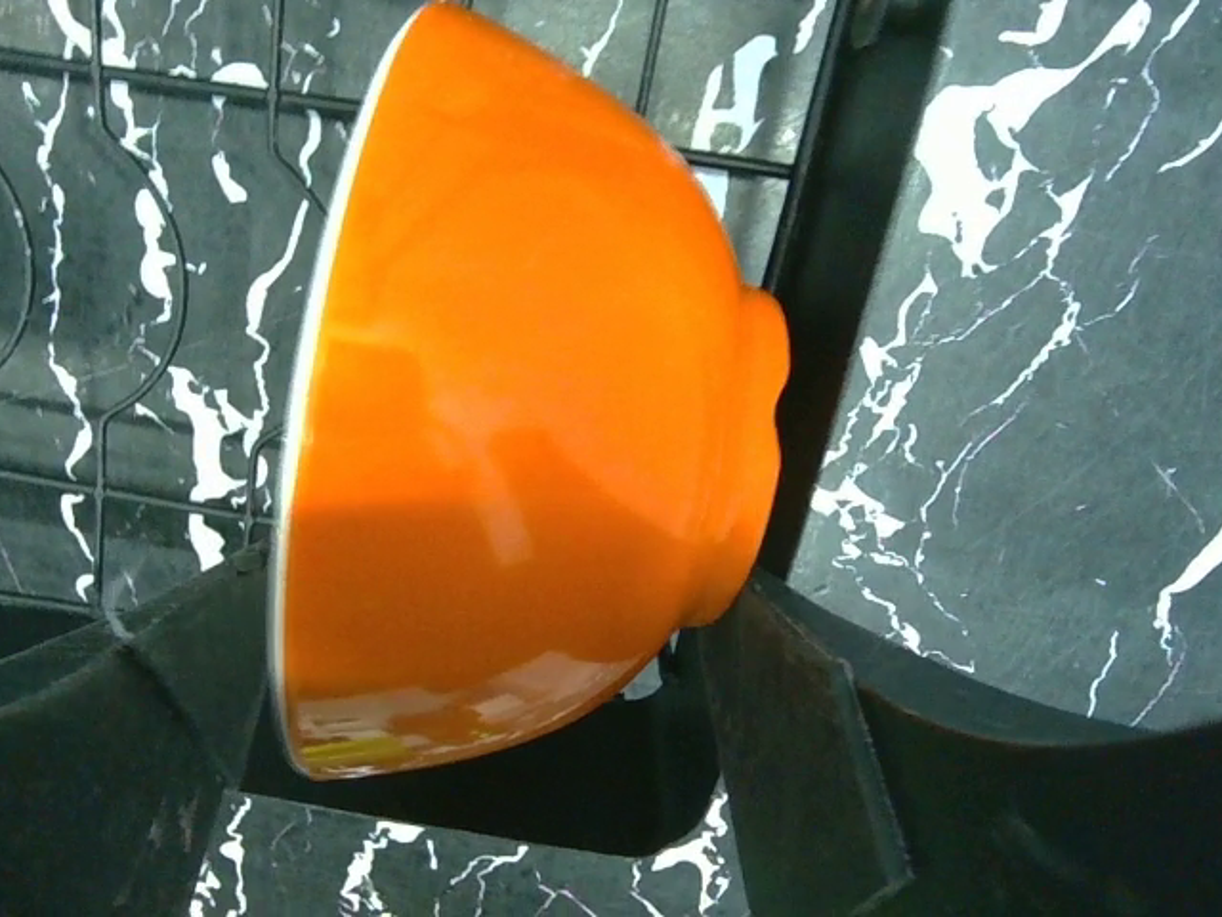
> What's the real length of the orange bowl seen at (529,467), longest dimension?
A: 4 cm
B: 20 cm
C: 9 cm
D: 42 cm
C: 9 cm
